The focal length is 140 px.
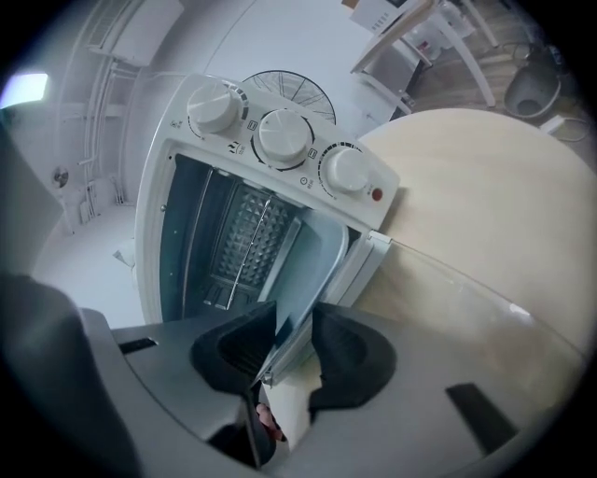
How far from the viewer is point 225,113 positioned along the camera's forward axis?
0.253 ft

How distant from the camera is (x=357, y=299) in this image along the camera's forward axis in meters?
0.161

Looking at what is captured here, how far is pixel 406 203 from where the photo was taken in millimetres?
143

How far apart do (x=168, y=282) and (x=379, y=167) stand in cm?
30.4

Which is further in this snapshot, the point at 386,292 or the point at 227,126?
the point at 386,292

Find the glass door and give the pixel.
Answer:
(465, 289)

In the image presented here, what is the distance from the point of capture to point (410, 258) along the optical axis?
119mm

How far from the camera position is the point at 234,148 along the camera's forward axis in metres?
0.098

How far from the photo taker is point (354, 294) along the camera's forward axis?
14.7cm

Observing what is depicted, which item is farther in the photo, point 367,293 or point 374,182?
point 367,293

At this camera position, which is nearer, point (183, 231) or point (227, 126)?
point (227, 126)

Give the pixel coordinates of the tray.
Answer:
(312, 280)

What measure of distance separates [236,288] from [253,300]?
6.8cm

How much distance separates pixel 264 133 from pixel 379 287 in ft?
0.601

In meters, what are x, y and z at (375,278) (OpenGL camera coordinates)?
(0.093, -0.050, -0.150)

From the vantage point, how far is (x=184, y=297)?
0.203 meters

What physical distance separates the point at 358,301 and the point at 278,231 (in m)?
0.275

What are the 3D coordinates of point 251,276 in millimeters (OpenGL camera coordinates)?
(-140, -126, -416)

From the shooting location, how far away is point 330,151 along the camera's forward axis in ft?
0.363
